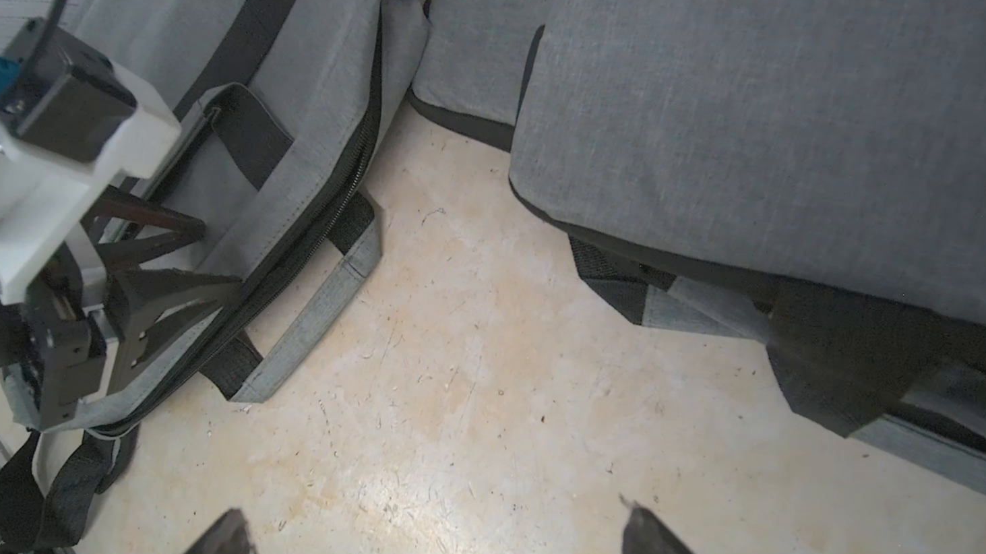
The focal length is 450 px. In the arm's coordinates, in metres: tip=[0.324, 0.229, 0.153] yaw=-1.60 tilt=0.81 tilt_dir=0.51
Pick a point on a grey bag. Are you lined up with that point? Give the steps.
Grey bag: pixel (240, 5)
Spot straight below the gripper: (577, 423)
Error right in the image: about -0.192 m
Error up in the image: about 0.237 m
Image right, in the arm's axes = (cos(yaw), sin(yaw)) = (cos(-1.60), sin(-1.60)) = (-0.029, -1.000)
Image up, in the arm's axes = (-sin(yaw), cos(yaw)) = (1.000, -0.029)
Move = error right * image right + error up * image up = -0.192 * (-0.029, -1.000) + 0.237 * (1.000, -0.029) = (0.243, 0.185) m
New position = tip + move = (0.324, 0.229) + (0.243, 0.185) = (0.567, 0.414) m
Distance to move = sqrt(0.243^2 + 0.185^2) = 0.305 m
Lined up (within 0.02 m)? 0.305 >= 0.02, so no
